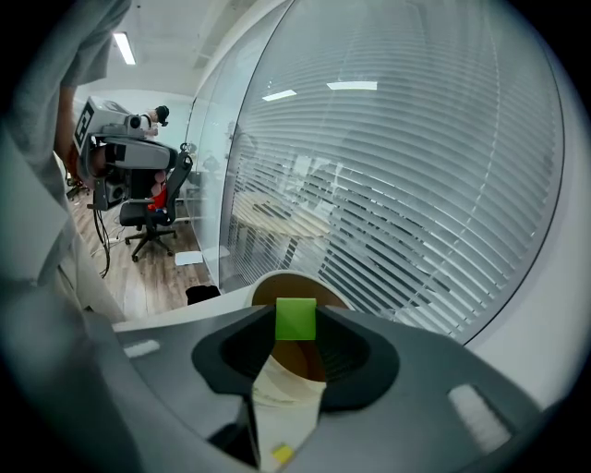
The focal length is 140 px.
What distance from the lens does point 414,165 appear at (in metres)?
0.213

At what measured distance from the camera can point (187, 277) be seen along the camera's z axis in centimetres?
107.4

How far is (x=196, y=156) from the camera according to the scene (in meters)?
1.192

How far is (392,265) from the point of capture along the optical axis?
271 mm

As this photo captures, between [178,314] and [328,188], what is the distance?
48.8 cm

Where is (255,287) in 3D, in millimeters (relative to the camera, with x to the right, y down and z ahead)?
(-57, 68, 176)

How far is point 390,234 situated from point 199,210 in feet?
4.934

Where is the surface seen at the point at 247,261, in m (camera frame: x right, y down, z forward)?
(-0.261, 0.130, 0.688)

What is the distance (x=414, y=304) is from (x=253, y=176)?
2.233 feet

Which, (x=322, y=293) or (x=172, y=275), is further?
(x=172, y=275)

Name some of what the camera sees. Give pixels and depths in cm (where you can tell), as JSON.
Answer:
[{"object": "green toy block", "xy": [295, 319], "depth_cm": 10.2}, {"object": "container", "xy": [288, 393]}]

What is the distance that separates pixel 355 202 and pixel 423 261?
7.83 inches

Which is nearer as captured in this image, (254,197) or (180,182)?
(254,197)

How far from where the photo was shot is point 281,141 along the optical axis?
1.383 ft

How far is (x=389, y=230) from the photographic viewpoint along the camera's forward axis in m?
0.270

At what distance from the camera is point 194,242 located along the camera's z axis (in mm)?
1488

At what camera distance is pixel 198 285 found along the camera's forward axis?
1.062 metres

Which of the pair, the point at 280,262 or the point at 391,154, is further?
the point at 280,262
